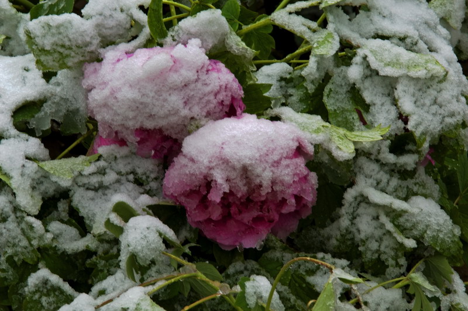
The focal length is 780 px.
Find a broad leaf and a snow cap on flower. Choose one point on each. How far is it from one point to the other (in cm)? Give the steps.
Broad leaf: pixel (401, 61), depth ≈ 72.9 cm
Snow cap on flower: pixel (159, 91), depth ≈ 67.7 cm
Offset across the image ≈ 22.4 cm
Depth offset = 72.9 - 67.7 = 5.2 cm
Distance = √(offset across the image² + depth offset²) = √(22.4² + 5.2²) = 23.0 cm
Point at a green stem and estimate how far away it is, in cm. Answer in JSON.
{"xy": [377, 286], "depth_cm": 72.2}
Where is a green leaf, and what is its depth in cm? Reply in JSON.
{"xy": [327, 129], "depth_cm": 70.3}
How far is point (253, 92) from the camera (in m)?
0.75
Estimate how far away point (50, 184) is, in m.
0.71
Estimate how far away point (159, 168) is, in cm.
73.8
